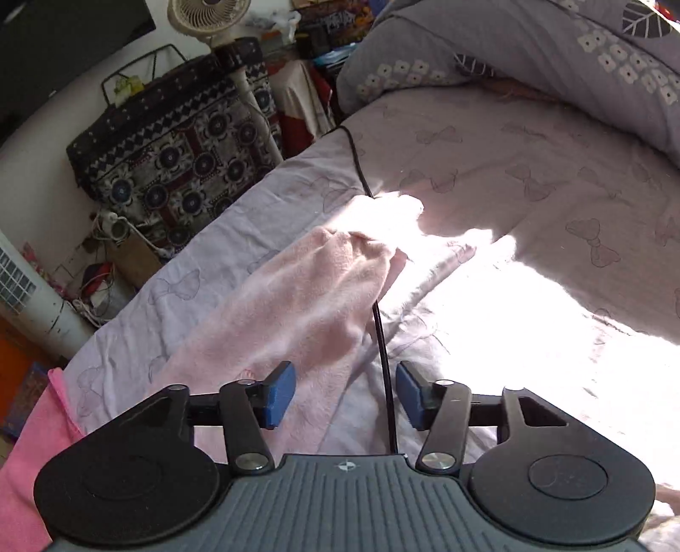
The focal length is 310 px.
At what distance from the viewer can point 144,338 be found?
7.73 inches

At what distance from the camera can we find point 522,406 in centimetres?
7.8

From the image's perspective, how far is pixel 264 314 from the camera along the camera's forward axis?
17.2cm

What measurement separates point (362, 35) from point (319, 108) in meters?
0.423

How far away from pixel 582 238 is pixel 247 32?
4.238 ft

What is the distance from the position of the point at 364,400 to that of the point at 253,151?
1.107 m

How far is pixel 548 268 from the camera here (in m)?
0.163

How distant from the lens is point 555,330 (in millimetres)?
140

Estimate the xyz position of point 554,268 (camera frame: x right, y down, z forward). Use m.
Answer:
(0.125, -0.013, 0.162)

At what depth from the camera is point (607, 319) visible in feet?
0.440

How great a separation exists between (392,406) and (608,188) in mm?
254

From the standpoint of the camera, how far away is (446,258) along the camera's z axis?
0.183 m

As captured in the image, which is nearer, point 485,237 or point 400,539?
point 400,539

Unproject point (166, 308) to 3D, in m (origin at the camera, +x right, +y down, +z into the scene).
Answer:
(-0.135, 0.014, 0.209)

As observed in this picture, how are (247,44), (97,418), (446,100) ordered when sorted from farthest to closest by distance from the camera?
(247,44), (446,100), (97,418)

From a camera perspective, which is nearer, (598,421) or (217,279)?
(598,421)

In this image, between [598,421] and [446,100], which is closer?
[598,421]

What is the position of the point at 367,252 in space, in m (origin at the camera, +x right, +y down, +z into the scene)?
(0.012, -0.023, 0.186)

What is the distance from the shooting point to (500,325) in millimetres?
149

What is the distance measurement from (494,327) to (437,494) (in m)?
0.121

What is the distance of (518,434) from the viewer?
0.196 feet

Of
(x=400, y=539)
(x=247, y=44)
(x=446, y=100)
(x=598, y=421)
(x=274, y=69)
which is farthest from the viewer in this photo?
(x=274, y=69)

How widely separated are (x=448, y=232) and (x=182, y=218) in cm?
101.9
